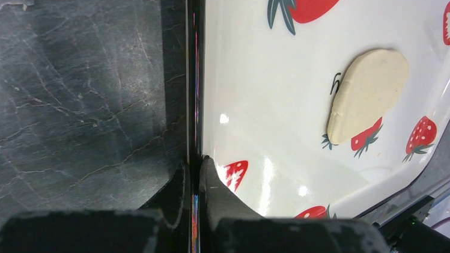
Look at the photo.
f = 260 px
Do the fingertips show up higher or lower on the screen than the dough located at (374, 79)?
Lower.
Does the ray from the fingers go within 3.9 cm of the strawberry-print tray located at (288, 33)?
No
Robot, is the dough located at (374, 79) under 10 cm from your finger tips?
No
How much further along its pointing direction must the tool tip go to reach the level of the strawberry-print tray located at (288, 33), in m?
Roughly 0.057 m.
